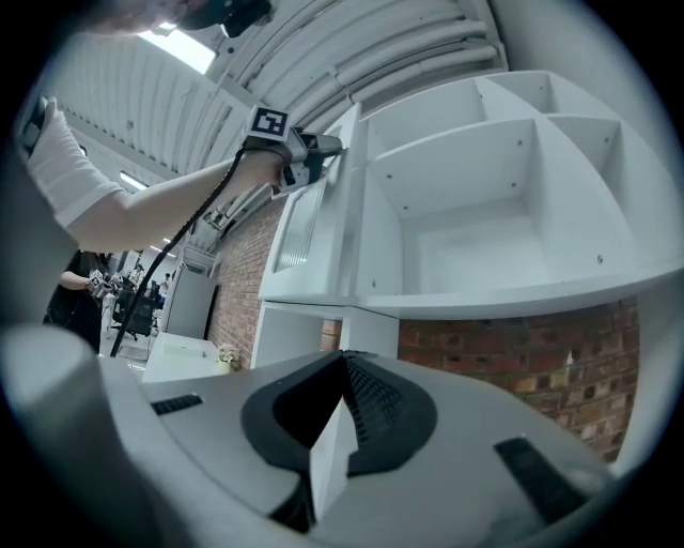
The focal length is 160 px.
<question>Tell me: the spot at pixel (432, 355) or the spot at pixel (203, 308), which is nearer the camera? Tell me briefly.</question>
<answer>Should be the spot at pixel (432, 355).</answer>
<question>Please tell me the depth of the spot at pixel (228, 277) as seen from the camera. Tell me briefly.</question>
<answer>Its depth is about 175.1 centimeters.</answer>
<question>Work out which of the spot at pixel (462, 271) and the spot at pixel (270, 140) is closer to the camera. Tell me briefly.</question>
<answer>The spot at pixel (270, 140), it seems.</answer>
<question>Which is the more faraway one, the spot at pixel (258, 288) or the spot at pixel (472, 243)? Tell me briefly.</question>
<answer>It's the spot at pixel (258, 288).</answer>
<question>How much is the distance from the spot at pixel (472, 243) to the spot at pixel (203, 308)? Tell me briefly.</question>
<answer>My estimate is 260.0 centimeters.</answer>
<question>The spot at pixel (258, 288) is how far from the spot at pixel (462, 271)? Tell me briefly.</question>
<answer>I'd say 122.1 centimeters.</answer>
